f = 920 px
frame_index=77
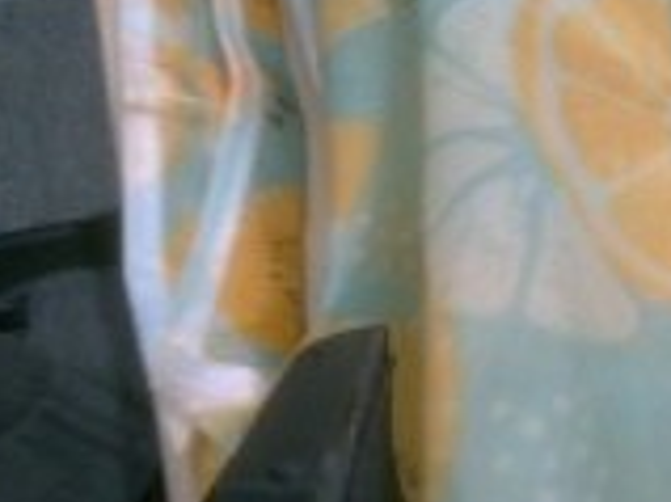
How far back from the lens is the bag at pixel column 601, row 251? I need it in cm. 9.2 centimeters
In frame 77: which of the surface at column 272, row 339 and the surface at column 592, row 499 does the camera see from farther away the surface at column 272, row 339
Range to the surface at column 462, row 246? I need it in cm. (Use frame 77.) 9.2 centimeters
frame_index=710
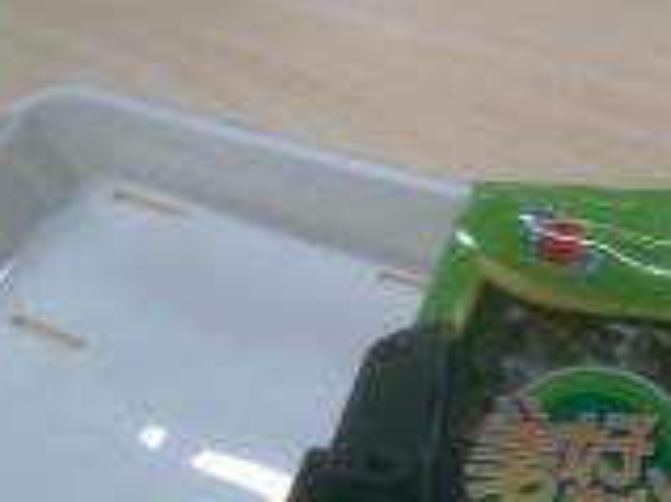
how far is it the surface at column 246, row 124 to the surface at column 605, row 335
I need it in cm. 19.0 centimeters
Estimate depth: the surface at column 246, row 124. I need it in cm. 35.2 centimeters
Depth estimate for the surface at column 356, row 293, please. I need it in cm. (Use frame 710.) 28.2 centimeters
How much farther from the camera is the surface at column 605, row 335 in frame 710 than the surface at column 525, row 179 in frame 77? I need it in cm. 10.2 centimeters
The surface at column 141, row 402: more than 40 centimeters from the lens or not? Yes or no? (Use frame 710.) no
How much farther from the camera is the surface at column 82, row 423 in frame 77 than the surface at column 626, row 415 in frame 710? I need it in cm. 5.0 centimeters
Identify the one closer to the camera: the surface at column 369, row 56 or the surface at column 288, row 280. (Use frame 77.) the surface at column 369, row 56
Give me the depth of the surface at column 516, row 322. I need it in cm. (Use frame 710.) 20.8 centimeters
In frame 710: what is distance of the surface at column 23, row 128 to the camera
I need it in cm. 33.1 centimeters
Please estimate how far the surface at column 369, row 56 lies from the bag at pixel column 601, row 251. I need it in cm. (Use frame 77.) 5.4 centimeters
